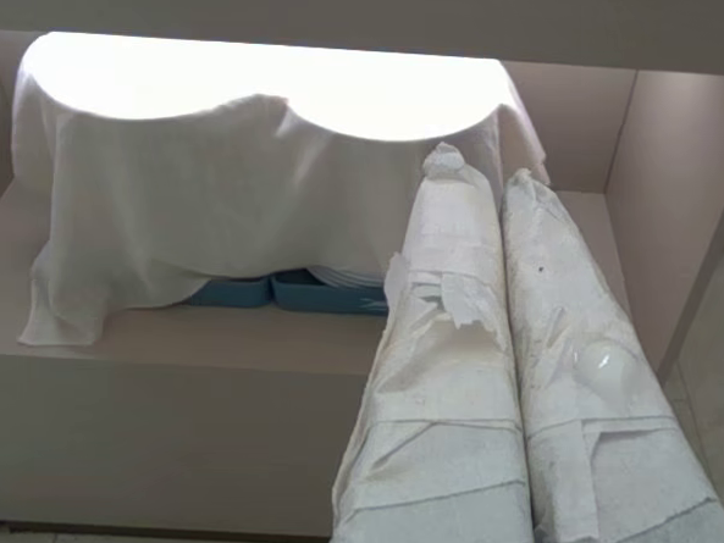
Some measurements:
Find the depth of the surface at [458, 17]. The camera is separated from the surface at [458, 17] by 58 centimeters.
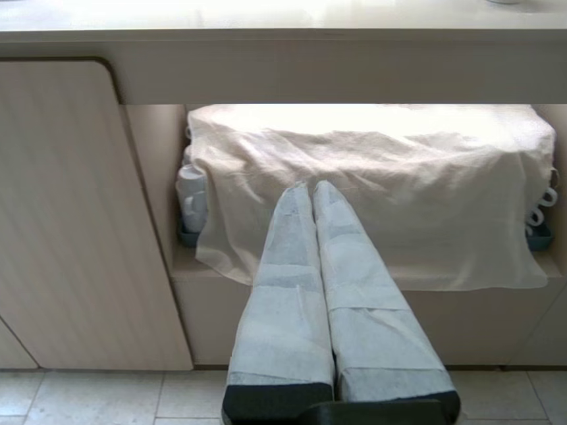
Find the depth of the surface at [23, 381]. The camera is separated from the surface at [23, 381] by 114 centimeters.
